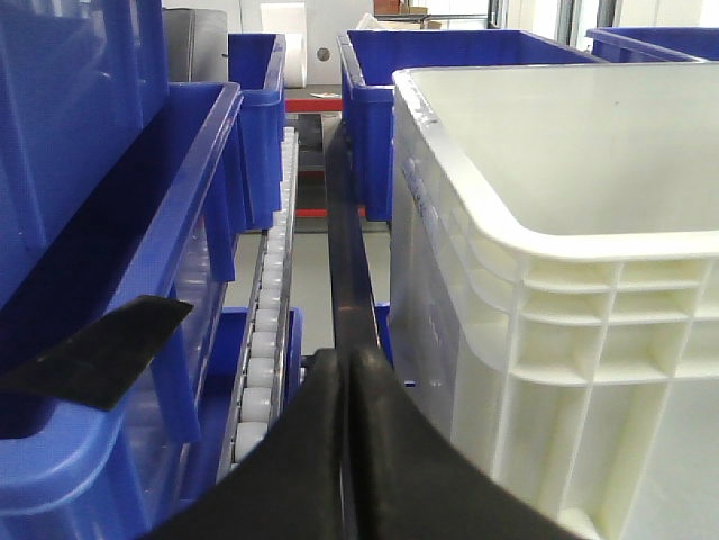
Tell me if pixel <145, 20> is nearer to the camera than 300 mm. no
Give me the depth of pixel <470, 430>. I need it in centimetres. 22.5 cm.
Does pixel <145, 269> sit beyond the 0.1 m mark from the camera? yes
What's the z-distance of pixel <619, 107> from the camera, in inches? Roughly 17.8 in from the viewpoint.
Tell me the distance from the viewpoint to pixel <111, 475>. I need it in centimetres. Somewhere near 22.6 cm.
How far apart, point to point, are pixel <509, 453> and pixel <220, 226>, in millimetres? Around 351 mm.
